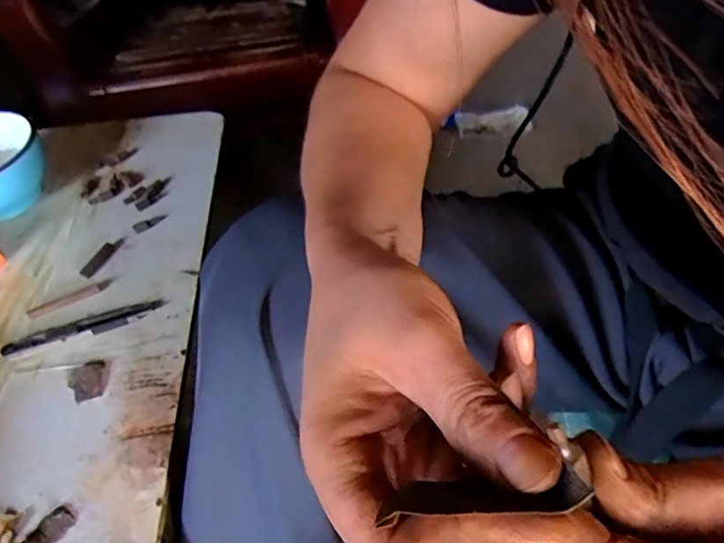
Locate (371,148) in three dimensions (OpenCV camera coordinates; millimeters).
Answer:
(5, -67, 300)

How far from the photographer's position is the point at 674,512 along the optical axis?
0.508 feet

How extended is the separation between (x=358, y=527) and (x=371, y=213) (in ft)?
0.469

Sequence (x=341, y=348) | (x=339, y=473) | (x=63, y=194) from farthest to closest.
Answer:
(x=63, y=194)
(x=341, y=348)
(x=339, y=473)

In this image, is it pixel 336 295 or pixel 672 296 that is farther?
pixel 672 296

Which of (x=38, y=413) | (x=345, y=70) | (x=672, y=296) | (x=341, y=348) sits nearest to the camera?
(x=341, y=348)

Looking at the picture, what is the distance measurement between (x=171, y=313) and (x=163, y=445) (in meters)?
0.135

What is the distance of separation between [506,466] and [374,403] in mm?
47

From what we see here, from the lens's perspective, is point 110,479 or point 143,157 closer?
point 110,479

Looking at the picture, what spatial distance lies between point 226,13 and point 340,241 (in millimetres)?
1252

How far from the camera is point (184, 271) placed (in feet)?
1.848

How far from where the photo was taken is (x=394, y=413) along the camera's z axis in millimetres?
174

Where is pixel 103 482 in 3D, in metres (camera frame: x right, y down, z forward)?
(-0.206, 0.168, 0.430)

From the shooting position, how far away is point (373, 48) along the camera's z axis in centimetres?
34.8

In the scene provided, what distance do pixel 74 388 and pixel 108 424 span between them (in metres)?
0.051

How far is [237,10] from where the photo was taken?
127.9cm

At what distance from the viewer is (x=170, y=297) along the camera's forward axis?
21.41 inches

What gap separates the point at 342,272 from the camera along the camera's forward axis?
0.661 ft

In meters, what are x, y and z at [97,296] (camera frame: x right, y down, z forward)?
(-0.270, 0.025, 0.552)

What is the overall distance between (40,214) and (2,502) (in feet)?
1.156

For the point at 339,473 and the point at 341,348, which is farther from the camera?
the point at 341,348

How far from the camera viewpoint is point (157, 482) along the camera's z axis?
1.397 ft

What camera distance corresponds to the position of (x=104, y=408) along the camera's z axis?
47.0 cm
